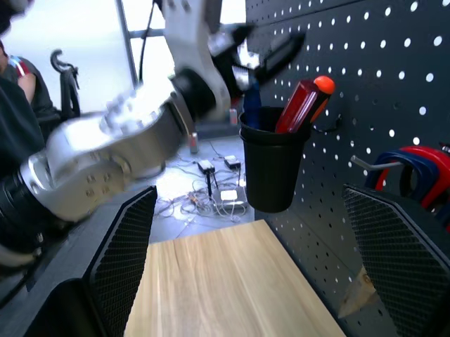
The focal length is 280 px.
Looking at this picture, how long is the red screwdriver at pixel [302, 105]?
61 mm
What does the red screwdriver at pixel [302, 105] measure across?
32 mm
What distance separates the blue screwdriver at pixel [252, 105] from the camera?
288 mm
